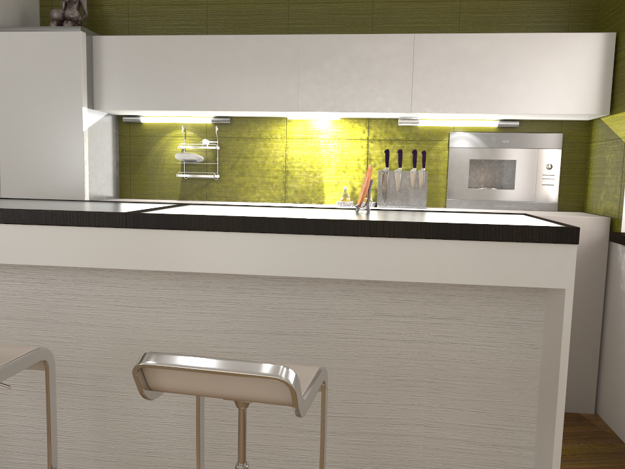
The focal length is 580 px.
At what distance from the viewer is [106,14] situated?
3.74 m

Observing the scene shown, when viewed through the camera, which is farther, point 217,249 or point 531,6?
point 531,6

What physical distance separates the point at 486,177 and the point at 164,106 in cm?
199

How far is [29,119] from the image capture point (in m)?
3.38

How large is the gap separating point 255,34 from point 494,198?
1.73m

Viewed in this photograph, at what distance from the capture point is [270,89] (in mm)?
3342

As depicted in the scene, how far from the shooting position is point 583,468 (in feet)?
8.52

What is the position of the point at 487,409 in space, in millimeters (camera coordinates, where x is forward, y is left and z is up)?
(2104, -634, -634)

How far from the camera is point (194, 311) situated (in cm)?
219

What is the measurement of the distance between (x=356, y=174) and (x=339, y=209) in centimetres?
121

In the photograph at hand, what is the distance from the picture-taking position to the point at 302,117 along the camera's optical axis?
3655 mm

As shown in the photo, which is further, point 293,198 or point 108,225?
point 293,198

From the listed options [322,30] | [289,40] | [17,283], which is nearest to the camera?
[17,283]

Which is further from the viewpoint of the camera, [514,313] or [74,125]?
[74,125]

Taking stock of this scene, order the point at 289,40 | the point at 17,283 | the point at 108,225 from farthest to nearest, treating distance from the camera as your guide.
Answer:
the point at 289,40 > the point at 17,283 > the point at 108,225

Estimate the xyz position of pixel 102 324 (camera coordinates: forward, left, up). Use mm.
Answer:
(2236, 817, -349)

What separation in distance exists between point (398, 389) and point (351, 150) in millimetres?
1882

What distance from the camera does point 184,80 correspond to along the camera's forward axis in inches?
134

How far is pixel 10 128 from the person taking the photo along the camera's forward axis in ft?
11.2

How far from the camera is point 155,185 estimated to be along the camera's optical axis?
382 centimetres

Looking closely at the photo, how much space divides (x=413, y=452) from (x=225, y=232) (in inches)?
42.3

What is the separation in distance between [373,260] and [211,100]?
1.90m

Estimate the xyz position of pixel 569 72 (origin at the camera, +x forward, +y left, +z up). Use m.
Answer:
(3.16, -1.39, 0.87)
